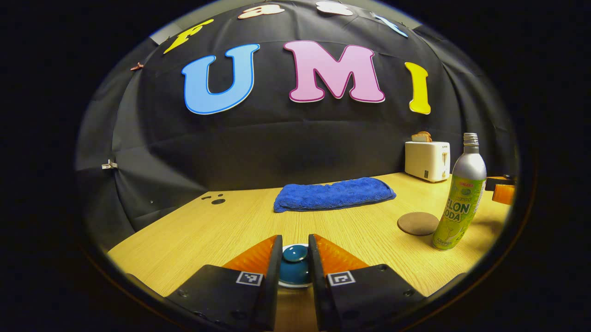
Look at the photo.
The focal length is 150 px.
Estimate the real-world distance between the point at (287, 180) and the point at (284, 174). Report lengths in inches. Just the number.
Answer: 1.1
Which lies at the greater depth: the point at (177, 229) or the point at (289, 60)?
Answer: point at (289, 60)
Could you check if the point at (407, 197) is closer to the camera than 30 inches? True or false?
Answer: true
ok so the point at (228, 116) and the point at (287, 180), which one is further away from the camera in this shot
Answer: point at (287, 180)
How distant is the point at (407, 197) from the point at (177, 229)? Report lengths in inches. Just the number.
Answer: 24.5
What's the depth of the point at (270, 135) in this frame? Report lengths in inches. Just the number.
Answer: 19.0
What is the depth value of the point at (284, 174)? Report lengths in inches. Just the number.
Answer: 21.4
